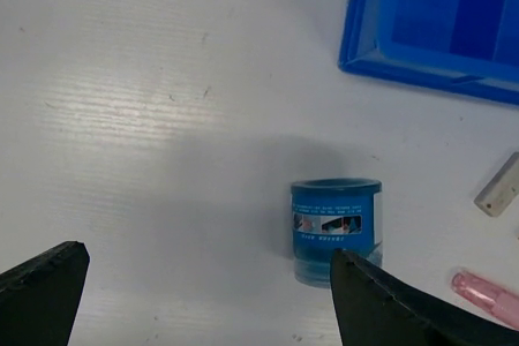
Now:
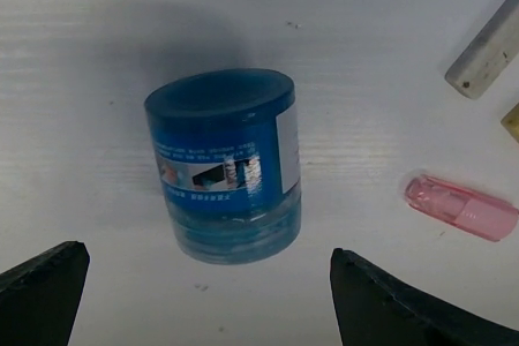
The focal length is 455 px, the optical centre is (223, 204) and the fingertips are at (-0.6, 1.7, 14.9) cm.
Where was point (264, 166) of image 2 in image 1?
[365, 222]
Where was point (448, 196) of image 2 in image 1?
[484, 288]
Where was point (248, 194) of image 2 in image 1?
[355, 238]
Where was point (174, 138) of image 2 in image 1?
[313, 200]
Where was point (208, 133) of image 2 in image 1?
[334, 197]
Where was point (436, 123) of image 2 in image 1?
[470, 233]
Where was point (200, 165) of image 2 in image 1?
[328, 217]
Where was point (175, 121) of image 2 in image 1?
[314, 190]
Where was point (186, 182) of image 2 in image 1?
[317, 228]
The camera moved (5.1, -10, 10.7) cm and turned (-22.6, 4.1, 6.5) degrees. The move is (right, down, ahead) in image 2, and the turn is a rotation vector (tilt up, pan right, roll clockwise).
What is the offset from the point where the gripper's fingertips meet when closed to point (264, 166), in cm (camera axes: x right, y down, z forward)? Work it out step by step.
Match in image 1: (365, 222)
Lens distortion: small
Corrected for the turn = (365, 222) rotated by (22.6, -4.1, -6.5) degrees = (329, 21)
Parallax in y = 21 − 166 = -145 px
Pixels from centre = 21 − 204 = -183 px
Depth = (focal length × move down − pixels from centre × move ahead) ÷ parallax = (455 × (-10) − (-183) × 10.7) ÷ (-145) = (-4550 − (-1958.1)) ÷ (-145) = -2591.9 ÷ (-145) = 17.9 cm
Right of the camera = (x − centre x) × depth ÷ focal length = (264 − 223) × 17.9 ÷ 455 = 1.6 cm
Down from the camera = (y − centre y) × depth ÷ focal length = (166 − 204) × 17.9 ÷ 455 = -1.5 cm
From the fingertips = (right, down, depth) − fingertips = (1.6, -1.5, 17.9) − (-0.6, 1.7, 14.9) = (2.2, -3.2, 3.0) cm
Would closing now pinch that exact spot? no
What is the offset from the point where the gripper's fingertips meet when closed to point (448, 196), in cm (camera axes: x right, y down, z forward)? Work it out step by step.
Match in image 1: (484, 288)
Lens distortion: small
Corrected for the turn = (484, 288) rotated by (22.6, -4.1, -6.5) degrees = (444, 79)
Parallax in y = 79 − 196 = -117 px
Pixels from centre = 79 − 204 = -125 px
Depth = (focal length × move down − pixels from centre × move ahead) ÷ parallax = (455 × (-10) − (-125) × 10.7) ÷ (-117) = (-4550 − (-1337.5)) ÷ (-117) = -3212.5 ÷ (-117) = 27.5 cm
Right of the camera = (x − centre x) × depth ÷ focal length = (448 − 223) × 27.5 ÷ 455 = 13.6 cm
Down from the camera = (y − centre y) × depth ÷ focal length = (196 − 204) × 27.5 ÷ 455 = -0.5 cm
From the fingertips = (right, down, depth) − fingertips = (13.6, -0.5, 27.5) − (-0.6, 1.7, 14.9) = (14.2, -2.2, 12.6) cm
Would closing now pinch that exact spot? no
